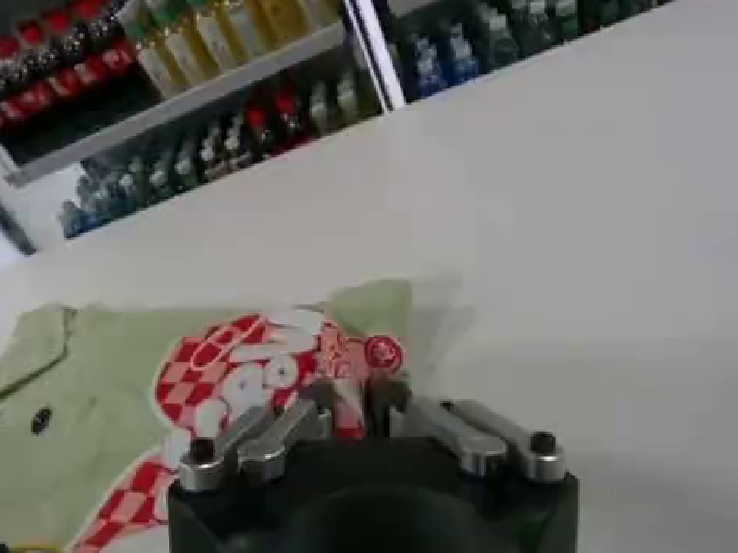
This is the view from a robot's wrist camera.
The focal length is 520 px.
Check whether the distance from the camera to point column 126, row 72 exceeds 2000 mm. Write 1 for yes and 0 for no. 0
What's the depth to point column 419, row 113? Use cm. 44.4 cm
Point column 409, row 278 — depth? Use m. 0.290 m
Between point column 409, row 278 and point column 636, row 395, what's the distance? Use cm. 13.0 cm
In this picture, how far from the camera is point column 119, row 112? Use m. 1.159 m
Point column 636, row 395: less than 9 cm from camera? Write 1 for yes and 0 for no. 0
